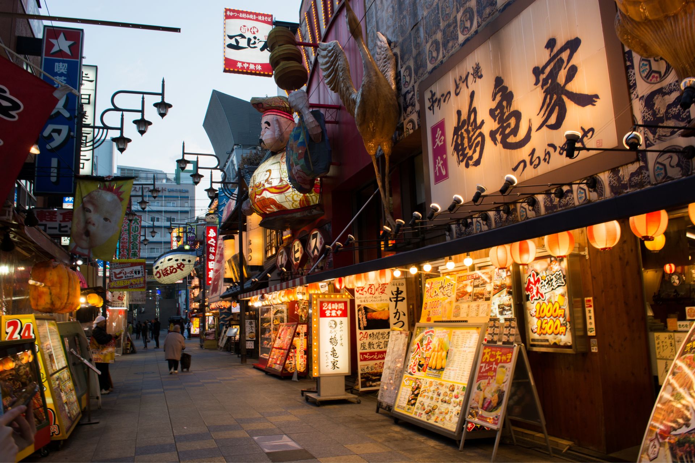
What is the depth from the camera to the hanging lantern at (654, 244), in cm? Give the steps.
Edge pixels: (645, 246), (665, 238)
True size across the view ≈ 31.2 cm
Apparent size = √((665 - 645)² + (246 - 238)²) = 22 px
Focal length ≈ 510 px
Distance from the camera = focal length × true size / apparent size = 510 × 31.2 / 22 = 723.3 cm
